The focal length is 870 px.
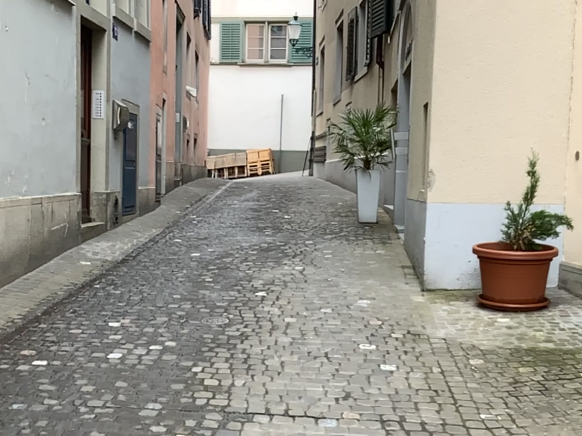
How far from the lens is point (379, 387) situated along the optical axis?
15.0 ft

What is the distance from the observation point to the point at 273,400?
14.2 feet

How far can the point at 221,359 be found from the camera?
16.2 feet

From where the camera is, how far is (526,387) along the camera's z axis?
4.71 m

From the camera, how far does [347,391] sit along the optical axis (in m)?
4.49

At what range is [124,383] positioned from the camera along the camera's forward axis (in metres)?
4.51
